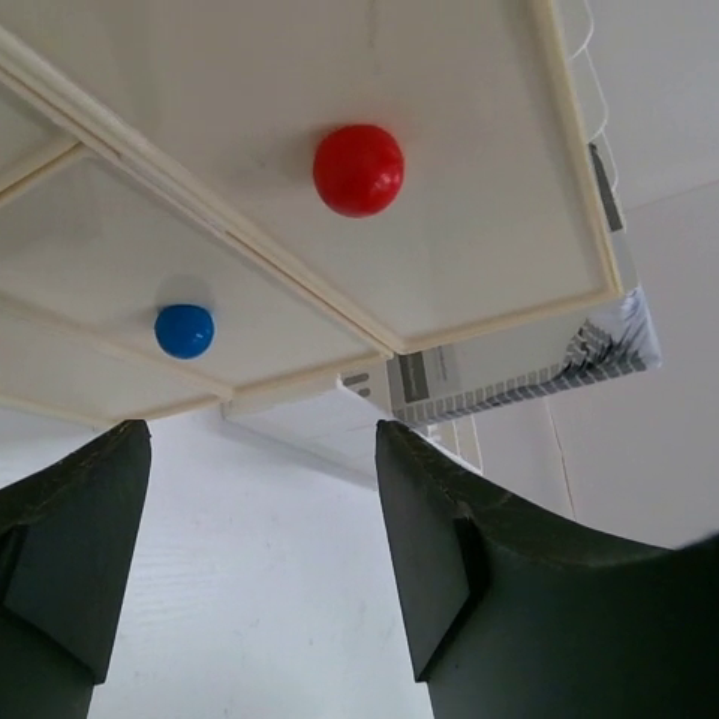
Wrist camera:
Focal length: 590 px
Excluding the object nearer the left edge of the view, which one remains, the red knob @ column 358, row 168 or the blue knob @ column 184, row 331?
the red knob

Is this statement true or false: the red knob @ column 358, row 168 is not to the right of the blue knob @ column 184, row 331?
false

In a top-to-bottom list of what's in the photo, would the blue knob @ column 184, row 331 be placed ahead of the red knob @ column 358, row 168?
no

